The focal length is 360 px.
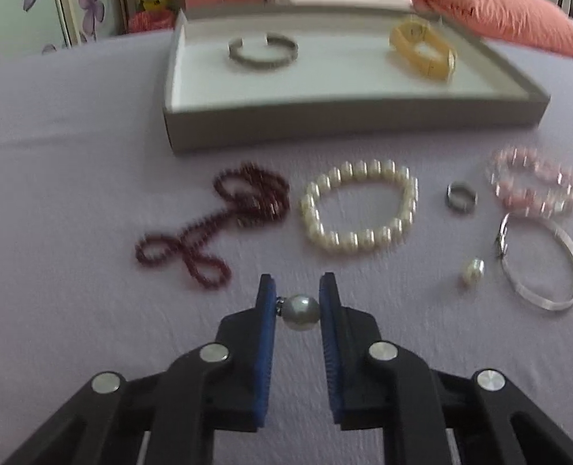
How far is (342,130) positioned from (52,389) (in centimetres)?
23.2

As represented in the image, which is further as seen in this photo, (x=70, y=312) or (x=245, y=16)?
(x=245, y=16)

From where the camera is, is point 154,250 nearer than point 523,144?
Yes

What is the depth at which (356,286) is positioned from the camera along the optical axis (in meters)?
0.171

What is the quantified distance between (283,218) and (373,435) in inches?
4.74

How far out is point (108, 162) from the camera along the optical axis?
0.217 metres

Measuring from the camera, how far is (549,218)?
202 millimetres

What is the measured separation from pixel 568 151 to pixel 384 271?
0.249 m

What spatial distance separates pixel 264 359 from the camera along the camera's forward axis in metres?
0.083

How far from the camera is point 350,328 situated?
91 mm

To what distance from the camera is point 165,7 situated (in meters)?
1.639

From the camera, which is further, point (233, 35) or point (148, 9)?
point (148, 9)

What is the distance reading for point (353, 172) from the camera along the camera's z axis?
0.212 metres

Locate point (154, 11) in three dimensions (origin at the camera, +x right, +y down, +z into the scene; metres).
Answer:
(-0.767, -1.232, 1.623)

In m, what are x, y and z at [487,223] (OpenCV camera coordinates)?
(0.125, -0.003, 0.196)

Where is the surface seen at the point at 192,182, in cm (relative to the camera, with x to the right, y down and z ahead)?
(-5.7, -3.0, 20.8)

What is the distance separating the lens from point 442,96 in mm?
220

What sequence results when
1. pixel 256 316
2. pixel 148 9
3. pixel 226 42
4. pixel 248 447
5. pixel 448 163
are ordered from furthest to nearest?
pixel 148 9
pixel 226 42
pixel 448 163
pixel 248 447
pixel 256 316

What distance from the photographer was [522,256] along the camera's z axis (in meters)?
0.182

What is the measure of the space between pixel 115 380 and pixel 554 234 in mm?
255

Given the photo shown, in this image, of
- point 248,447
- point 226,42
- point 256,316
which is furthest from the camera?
point 226,42

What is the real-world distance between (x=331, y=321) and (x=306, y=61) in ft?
0.913

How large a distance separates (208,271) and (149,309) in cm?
3.6
